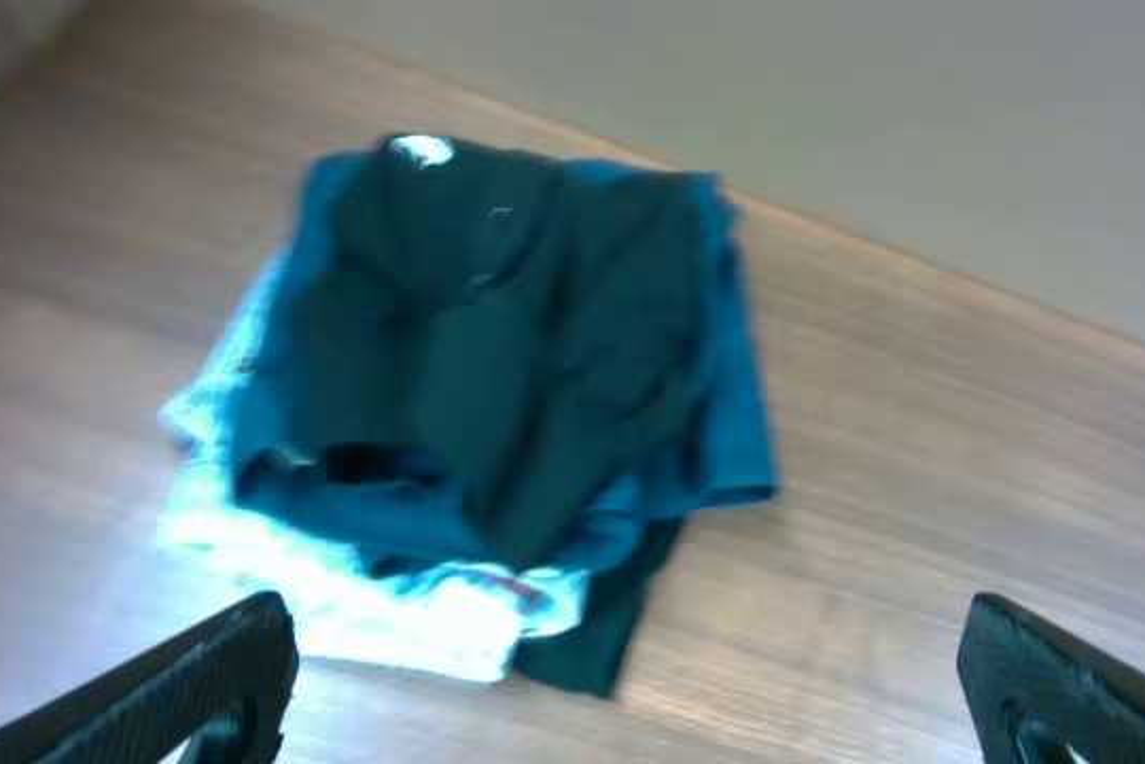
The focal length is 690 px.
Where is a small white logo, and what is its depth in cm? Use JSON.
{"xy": [427, 149], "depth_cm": 35.3}
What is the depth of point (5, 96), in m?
0.462
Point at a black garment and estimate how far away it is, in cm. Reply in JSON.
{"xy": [492, 325], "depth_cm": 29.2}
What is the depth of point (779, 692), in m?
0.399
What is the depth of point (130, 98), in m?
0.480
